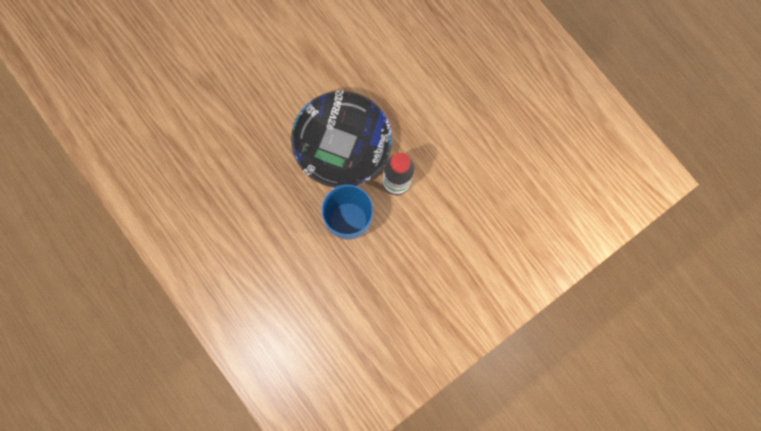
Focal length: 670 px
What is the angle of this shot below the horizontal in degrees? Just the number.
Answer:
79
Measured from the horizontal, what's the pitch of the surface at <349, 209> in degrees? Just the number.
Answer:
0
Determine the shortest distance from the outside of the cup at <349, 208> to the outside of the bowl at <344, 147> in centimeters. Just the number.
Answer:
0.9
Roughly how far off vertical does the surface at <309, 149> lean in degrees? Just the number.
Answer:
53
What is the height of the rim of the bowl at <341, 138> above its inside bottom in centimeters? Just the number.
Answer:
4.7
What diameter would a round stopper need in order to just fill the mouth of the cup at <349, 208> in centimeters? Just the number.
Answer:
7.9
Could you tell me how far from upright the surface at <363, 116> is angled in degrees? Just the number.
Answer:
49
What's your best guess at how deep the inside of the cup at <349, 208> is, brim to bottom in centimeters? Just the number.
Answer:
9.4
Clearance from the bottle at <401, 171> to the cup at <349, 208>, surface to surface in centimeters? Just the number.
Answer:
4.4
